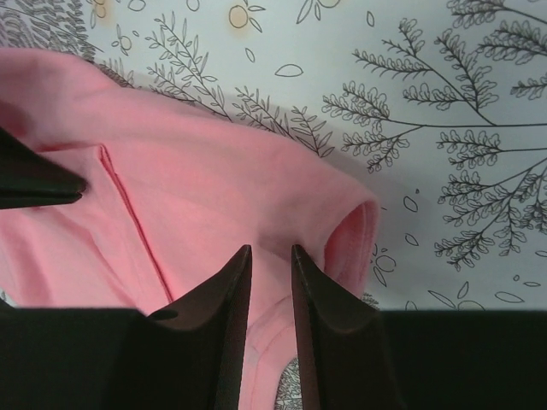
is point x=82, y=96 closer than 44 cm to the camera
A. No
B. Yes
B
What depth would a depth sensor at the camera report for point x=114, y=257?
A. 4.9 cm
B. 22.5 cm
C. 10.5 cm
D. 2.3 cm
B
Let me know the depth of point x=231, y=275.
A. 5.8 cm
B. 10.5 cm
B
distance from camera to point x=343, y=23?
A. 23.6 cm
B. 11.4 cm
B
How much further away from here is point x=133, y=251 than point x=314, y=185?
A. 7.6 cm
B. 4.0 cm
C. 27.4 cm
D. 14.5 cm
A
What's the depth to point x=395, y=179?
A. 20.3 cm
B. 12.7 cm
B
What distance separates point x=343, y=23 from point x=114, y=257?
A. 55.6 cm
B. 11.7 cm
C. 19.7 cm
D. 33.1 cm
C
